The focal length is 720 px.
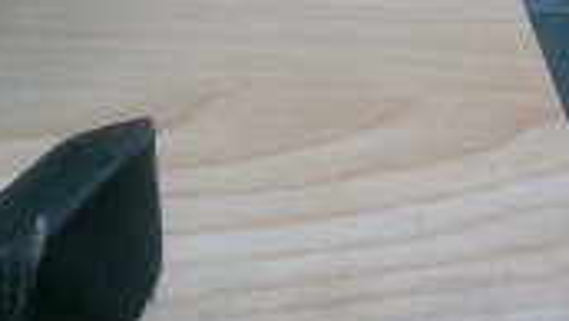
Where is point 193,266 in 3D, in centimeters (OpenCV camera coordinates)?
(-1.8, 2.2, 15.6)

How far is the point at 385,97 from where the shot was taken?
0.632 ft

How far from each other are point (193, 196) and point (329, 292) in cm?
4.1

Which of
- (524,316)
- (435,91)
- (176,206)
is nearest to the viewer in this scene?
(524,316)

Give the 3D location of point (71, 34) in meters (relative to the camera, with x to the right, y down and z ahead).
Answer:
(-0.061, -0.037, 0.216)

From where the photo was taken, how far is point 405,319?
14.4cm

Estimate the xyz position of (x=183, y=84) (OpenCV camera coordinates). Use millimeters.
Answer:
(-27, -21, 199)

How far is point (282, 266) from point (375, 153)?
4.0cm

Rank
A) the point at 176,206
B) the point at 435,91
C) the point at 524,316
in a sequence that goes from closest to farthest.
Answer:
1. the point at 524,316
2. the point at 176,206
3. the point at 435,91

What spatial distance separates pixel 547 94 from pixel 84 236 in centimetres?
14.9

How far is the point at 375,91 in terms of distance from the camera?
19.4 cm

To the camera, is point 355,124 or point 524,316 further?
point 355,124

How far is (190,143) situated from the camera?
18.2 centimetres

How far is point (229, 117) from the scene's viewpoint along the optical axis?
189mm

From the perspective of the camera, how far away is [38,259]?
0.069 meters

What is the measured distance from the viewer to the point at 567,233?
158mm

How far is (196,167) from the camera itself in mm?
176

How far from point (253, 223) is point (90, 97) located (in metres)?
0.062

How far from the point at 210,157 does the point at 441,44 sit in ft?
0.258

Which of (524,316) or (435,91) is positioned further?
(435,91)

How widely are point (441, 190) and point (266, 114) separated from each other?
0.050 meters

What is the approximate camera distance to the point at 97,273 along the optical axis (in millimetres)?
82
